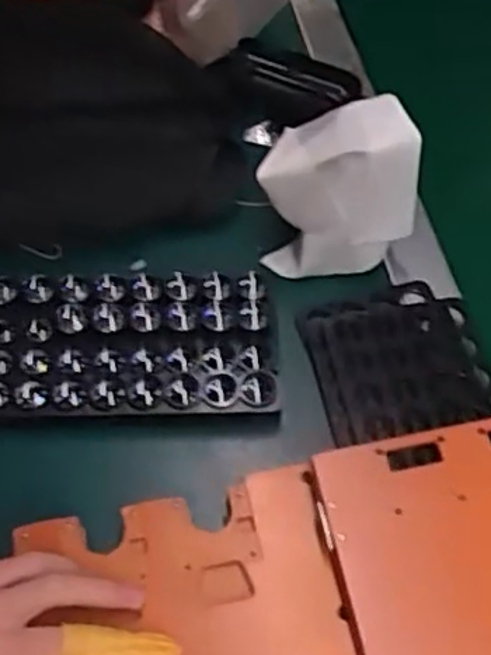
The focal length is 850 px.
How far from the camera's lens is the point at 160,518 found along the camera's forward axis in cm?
47.8

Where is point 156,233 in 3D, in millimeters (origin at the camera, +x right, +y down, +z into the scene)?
(-65, -68, 613)

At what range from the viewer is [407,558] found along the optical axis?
17.81 inches

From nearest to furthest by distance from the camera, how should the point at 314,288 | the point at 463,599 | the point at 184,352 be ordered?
the point at 463,599, the point at 184,352, the point at 314,288

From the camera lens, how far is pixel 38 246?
603mm

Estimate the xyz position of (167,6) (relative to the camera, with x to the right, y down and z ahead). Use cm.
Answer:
(-6.6, -27.4, 70.8)

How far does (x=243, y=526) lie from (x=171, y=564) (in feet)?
0.144

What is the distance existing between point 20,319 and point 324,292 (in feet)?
0.692

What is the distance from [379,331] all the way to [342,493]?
0.454ft

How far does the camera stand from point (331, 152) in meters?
0.531

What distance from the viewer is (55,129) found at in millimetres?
635

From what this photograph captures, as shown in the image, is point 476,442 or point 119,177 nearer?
point 476,442

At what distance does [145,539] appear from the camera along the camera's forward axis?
473mm

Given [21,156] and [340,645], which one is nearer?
[340,645]

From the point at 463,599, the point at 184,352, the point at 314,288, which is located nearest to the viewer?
the point at 463,599

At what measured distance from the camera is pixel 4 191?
0.614 metres

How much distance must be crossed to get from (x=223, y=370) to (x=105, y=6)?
13.55 inches

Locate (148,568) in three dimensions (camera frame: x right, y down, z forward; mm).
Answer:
(-53, 129, 466)

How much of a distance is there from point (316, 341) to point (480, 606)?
199 mm

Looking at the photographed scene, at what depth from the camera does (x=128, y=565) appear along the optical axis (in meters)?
0.465

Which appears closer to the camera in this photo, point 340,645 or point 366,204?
point 340,645

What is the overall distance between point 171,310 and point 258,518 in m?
0.148

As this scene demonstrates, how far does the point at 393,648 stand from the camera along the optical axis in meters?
0.431
